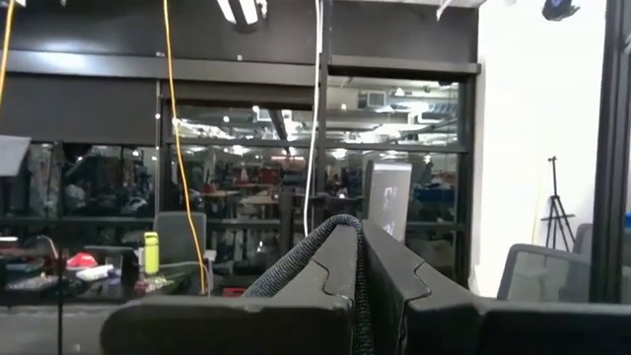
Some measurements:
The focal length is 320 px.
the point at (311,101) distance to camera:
340 cm
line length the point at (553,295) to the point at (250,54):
307 cm
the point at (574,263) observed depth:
129 cm
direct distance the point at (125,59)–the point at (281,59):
152 cm
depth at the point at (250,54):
321 cm
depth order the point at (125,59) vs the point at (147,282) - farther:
The point at (125,59)
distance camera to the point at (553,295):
133 cm
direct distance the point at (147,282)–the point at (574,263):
215 cm
